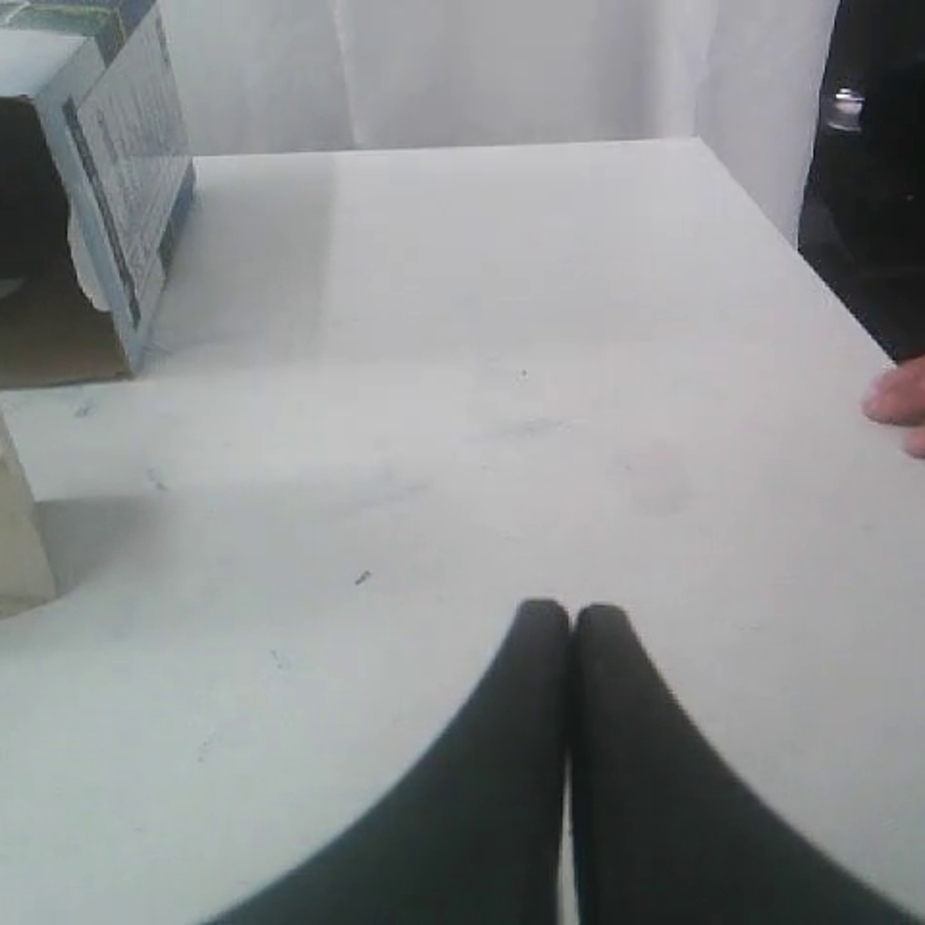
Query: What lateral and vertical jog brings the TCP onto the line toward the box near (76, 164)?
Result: 20.1 centimetres left; 3.3 centimetres up
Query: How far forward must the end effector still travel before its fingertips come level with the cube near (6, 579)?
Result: ~18.4 centimetres
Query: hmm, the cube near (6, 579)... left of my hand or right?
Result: left
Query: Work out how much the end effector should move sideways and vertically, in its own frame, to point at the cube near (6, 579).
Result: 18.7 centimetres left; 9.0 centimetres down
